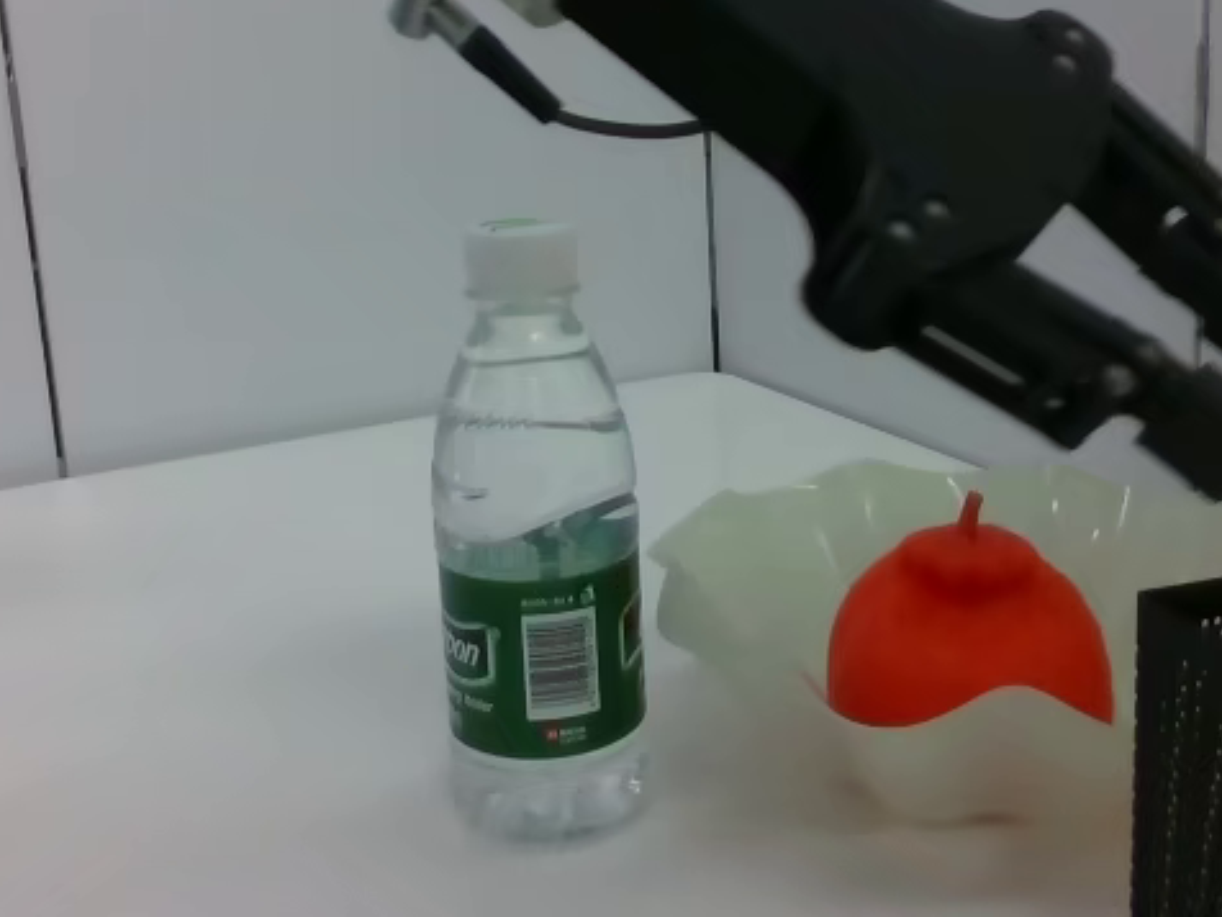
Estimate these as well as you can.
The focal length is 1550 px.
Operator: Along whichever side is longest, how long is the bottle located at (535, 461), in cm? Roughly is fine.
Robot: 18 cm.
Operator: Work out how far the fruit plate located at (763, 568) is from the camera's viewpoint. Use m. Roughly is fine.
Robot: 0.55 m.
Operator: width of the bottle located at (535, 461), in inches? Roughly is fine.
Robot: 2 in.
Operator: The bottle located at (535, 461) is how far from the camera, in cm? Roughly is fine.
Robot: 43 cm.
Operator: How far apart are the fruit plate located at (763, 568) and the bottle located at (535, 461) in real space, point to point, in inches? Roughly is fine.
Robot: 6 in.
